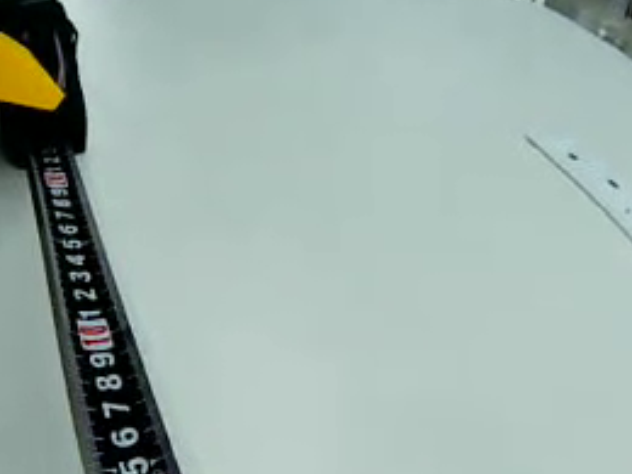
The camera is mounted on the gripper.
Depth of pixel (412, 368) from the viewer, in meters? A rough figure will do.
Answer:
About 0.18 m
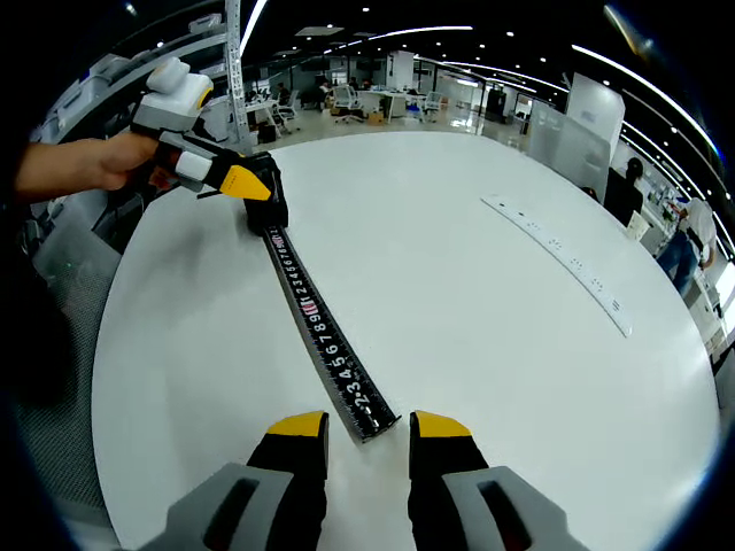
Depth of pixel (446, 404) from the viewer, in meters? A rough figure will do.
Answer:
About 0.14 m
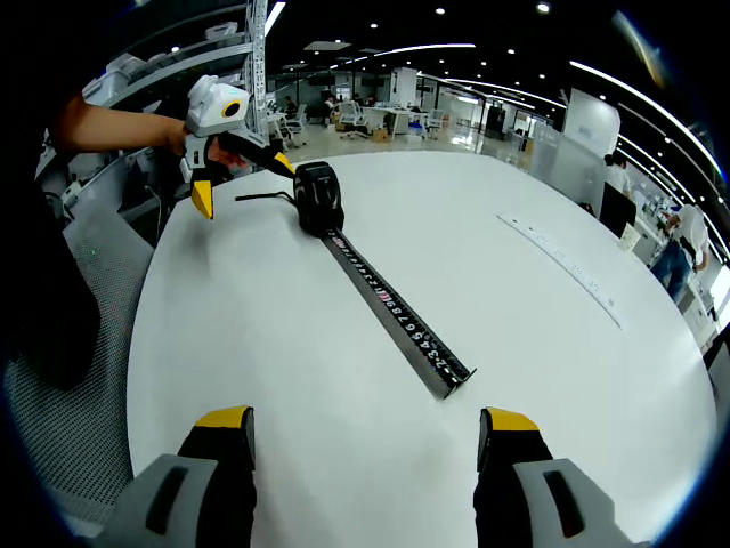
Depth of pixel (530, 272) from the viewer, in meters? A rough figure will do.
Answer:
About 0.26 m
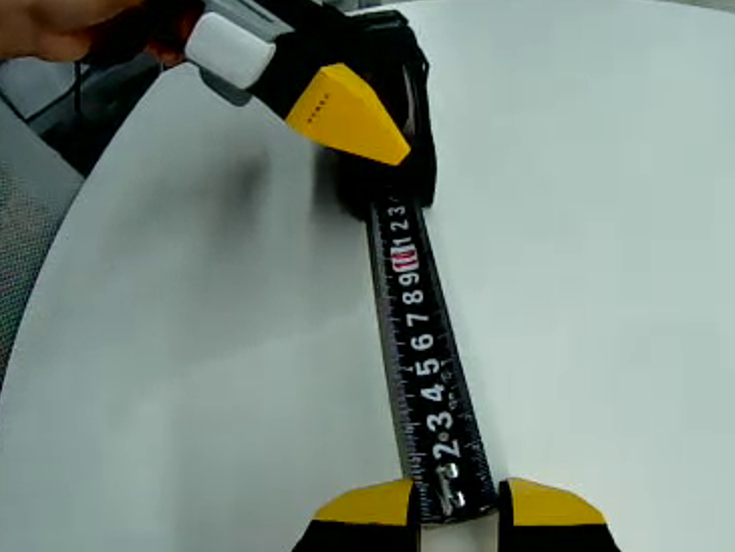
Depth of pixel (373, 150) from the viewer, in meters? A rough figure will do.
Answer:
About 0.16 m
